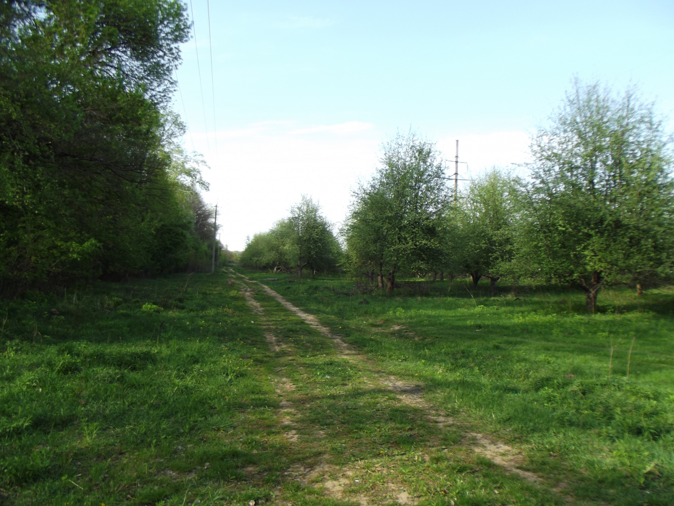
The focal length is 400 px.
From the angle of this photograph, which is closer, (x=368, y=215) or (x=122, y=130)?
(x=122, y=130)

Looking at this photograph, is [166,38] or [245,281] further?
[245,281]

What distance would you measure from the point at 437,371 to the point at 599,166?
491 inches

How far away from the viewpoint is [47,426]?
4.98 meters

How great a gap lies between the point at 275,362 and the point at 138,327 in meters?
4.88

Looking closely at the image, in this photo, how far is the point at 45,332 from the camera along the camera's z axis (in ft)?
32.1

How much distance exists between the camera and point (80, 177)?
446 inches

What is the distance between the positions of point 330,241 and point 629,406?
128 ft

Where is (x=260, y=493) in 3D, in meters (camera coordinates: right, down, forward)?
(-0.72, 2.26, 3.78)

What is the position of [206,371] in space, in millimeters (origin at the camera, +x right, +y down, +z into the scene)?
(-2549, 2313, 7824)

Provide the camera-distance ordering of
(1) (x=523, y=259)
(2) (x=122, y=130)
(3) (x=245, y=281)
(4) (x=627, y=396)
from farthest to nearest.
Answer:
(3) (x=245, y=281) > (1) (x=523, y=259) > (2) (x=122, y=130) > (4) (x=627, y=396)

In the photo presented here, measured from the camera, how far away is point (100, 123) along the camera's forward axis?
36.1 feet

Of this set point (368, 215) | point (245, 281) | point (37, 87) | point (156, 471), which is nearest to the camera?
point (156, 471)

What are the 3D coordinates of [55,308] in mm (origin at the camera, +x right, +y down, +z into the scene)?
(-8654, 1705, 12328)

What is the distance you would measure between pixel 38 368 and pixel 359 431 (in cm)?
577

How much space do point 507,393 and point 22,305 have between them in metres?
13.6

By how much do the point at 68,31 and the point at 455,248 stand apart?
21273 mm

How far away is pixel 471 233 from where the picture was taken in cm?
2638

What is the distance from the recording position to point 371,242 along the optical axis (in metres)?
23.5

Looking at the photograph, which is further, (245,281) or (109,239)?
(245,281)

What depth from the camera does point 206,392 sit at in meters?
6.58

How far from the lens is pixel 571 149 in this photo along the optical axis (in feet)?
53.8

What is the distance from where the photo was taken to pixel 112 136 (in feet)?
36.7
